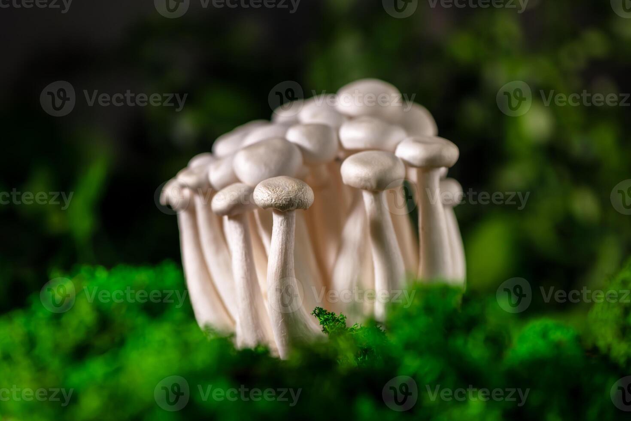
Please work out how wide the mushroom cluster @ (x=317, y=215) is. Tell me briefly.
About 0.11 meters, judging by the image.

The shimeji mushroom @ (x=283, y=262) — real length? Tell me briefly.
Somewhere around 0.06 meters.

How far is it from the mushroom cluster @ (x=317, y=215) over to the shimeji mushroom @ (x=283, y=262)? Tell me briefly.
I get 0.04 meters.

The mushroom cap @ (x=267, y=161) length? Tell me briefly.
Probably 0.02 meters.

